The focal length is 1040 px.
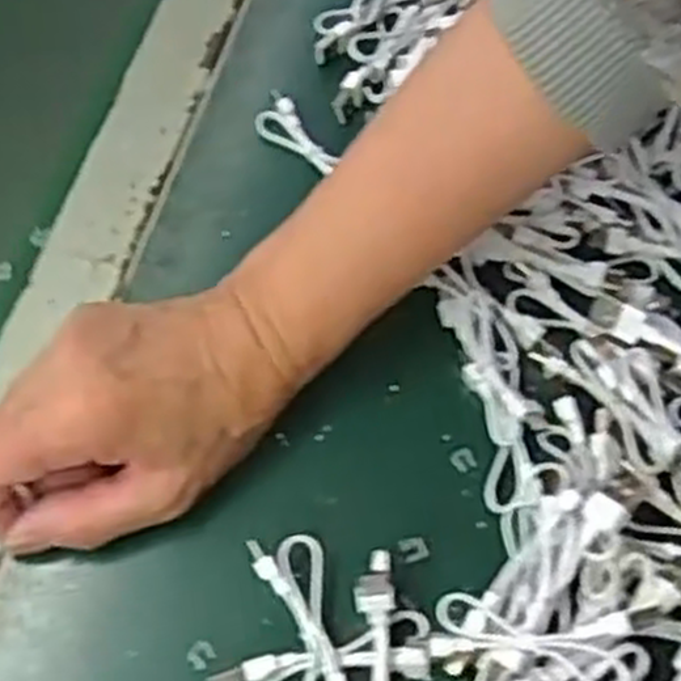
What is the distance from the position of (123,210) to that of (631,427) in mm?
234

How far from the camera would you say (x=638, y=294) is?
1.389ft

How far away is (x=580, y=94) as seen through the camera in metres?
0.332

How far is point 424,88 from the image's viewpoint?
1.150 ft

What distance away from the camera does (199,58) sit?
50.1 cm

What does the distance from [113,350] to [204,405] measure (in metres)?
0.037

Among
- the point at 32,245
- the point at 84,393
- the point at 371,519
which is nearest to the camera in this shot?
the point at 84,393

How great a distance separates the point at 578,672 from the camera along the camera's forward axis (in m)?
0.358

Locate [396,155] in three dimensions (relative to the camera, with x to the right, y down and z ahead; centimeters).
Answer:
(1.9, -6.3, 35.0)

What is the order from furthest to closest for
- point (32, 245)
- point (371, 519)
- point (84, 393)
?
point (32, 245) > point (371, 519) > point (84, 393)

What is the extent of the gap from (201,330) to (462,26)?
14.4cm

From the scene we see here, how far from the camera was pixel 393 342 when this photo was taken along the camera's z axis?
1.394 feet

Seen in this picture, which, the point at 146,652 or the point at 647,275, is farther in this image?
the point at 647,275

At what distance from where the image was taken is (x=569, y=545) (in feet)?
1.202

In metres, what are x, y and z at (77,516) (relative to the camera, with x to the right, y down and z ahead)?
(-0.091, 0.060, 0.382)

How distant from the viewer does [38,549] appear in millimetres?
395

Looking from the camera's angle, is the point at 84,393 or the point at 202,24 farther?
the point at 202,24

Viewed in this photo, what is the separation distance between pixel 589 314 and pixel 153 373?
0.577 feet

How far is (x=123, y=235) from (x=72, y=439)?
12.7 cm

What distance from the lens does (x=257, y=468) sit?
408 mm

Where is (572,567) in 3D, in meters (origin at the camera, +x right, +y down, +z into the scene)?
(0.079, 0.076, 0.365)

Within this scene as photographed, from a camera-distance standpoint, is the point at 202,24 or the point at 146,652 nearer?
the point at 146,652

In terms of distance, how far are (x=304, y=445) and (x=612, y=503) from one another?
118 millimetres
